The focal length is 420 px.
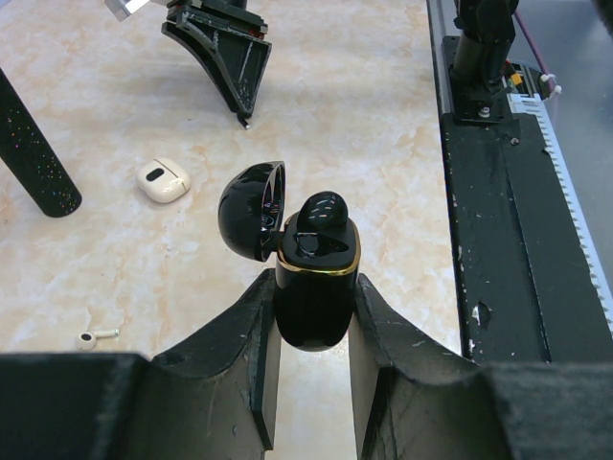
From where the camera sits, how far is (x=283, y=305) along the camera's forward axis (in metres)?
0.109

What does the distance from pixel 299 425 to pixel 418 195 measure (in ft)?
0.826

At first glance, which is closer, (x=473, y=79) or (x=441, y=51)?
(x=473, y=79)

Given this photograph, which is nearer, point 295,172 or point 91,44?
point 295,172

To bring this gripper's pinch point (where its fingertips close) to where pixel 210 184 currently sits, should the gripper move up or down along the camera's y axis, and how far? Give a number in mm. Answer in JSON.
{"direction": "up", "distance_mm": 68}

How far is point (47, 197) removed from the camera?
394 millimetres

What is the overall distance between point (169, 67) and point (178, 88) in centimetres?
5.5

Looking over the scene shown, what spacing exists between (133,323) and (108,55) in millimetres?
441

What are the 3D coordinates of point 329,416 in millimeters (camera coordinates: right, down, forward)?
(17, 136, 301)

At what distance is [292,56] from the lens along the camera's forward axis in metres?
0.596

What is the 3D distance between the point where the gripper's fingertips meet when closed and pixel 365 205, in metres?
0.283

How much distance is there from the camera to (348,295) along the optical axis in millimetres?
108

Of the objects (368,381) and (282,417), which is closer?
(368,381)

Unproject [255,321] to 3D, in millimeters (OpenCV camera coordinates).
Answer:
(-12, 21, 97)

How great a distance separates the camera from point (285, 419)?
0.300m

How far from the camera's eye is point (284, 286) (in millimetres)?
105

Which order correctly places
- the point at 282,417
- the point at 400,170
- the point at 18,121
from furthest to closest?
1. the point at 400,170
2. the point at 18,121
3. the point at 282,417

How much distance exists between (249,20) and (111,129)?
209 mm

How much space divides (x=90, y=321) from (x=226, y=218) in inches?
11.99

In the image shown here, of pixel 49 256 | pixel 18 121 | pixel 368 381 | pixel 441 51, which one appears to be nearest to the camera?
pixel 368 381

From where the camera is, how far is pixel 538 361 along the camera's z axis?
12.61 inches

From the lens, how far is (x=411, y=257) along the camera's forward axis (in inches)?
15.13

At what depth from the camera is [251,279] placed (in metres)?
0.371

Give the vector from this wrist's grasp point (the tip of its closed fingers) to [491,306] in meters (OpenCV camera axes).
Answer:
(0.157, 0.046, 0.202)

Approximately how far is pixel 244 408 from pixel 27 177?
0.393 metres

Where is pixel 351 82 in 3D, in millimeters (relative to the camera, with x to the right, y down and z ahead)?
(60, -197, 553)

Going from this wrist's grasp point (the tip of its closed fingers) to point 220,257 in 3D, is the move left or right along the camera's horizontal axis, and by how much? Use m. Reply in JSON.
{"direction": "left", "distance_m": 0.082}
